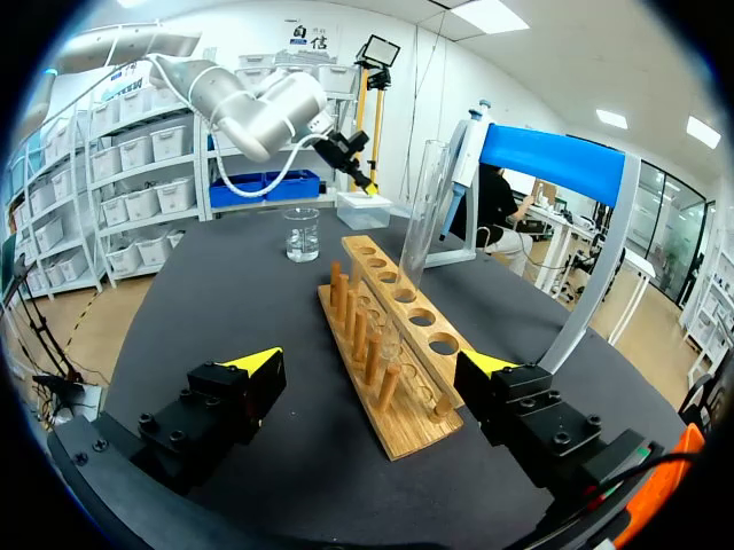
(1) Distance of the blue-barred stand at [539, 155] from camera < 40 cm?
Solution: yes
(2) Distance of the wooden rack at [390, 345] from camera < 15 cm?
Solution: no
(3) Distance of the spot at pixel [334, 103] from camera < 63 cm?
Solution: no
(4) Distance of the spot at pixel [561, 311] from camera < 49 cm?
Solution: yes
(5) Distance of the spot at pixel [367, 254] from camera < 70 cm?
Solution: yes
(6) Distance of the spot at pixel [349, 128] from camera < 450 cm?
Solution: yes
